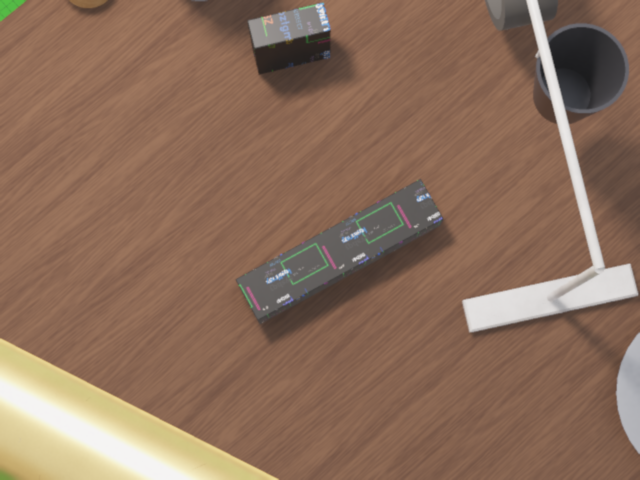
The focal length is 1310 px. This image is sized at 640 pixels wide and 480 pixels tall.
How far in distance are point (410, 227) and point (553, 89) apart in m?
0.227

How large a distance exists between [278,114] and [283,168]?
0.053 m

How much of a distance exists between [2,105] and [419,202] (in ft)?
1.345

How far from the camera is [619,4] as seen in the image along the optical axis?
1266mm

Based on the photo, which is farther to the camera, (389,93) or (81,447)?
(389,93)

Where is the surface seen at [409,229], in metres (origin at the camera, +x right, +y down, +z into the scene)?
(0.082, -0.010, 1.192)

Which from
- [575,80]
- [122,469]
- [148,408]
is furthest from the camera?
[148,408]

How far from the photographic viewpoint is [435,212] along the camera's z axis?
1195 millimetres

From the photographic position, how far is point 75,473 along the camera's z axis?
1.858 feet

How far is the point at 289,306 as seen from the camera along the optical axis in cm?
120.9

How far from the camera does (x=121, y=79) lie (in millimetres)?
1256

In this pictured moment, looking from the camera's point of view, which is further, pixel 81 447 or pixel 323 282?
pixel 323 282

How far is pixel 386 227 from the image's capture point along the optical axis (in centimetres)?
119.3

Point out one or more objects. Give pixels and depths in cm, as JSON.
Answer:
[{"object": "cup", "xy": [582, 72], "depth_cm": 113.1}]

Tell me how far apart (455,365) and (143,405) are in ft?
0.956

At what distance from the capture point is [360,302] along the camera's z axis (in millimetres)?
1224

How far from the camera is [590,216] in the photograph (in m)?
1.003

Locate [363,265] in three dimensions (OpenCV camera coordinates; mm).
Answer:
(40, 24, 1210)
